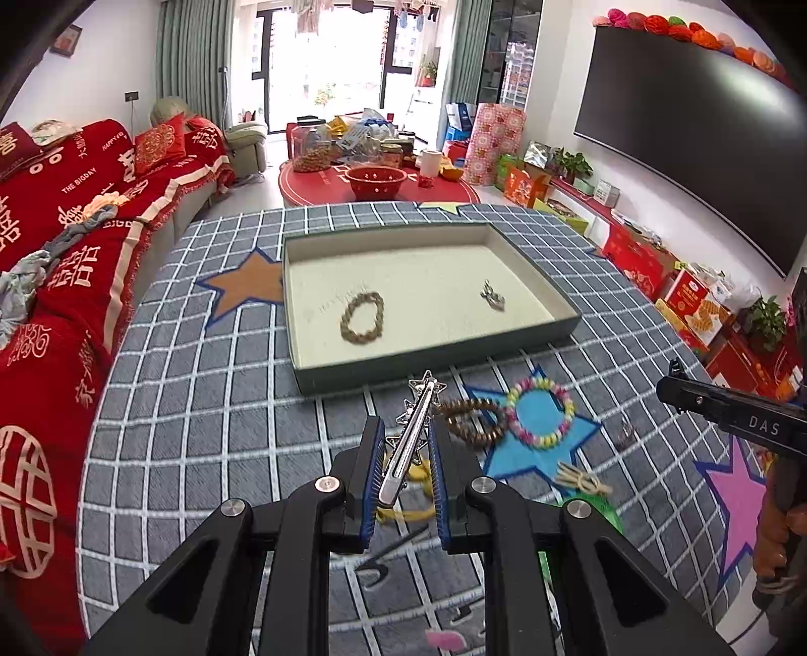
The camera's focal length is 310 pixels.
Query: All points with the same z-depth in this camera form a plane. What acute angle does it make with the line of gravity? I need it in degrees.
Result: approximately 43 deg
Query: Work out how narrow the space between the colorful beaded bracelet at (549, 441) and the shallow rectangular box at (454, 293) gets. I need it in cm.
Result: approximately 3 cm
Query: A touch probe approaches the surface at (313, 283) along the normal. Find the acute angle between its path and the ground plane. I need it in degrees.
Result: approximately 89 deg
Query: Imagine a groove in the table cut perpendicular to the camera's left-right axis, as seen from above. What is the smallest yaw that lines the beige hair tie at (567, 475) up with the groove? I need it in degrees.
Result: approximately 65 deg
